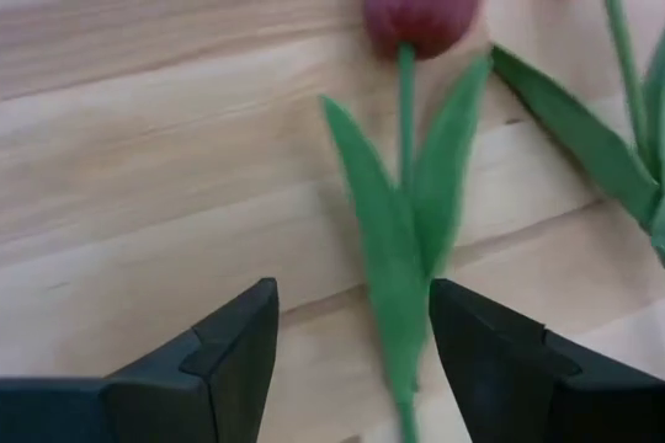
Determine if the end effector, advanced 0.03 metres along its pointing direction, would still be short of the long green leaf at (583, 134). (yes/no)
Yes
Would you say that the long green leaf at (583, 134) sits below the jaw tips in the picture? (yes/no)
No
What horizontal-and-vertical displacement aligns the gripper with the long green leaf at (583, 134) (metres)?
Right: 0.084 metres, up: 0.038 metres
